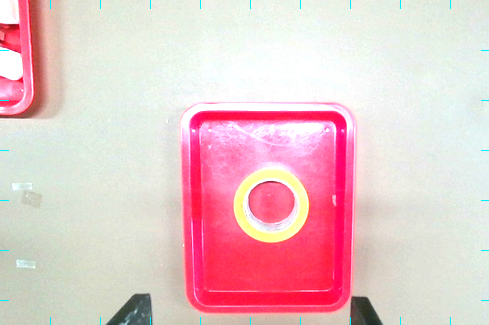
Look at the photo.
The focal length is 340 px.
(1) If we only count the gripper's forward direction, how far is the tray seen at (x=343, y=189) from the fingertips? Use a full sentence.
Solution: The axial distance from the jaws to the tray seen at (x=343, y=189) is 0.374 m.
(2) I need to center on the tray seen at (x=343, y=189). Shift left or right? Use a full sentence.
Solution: To bring the tool in line with the tray seen at (x=343, y=189), nudge it right.
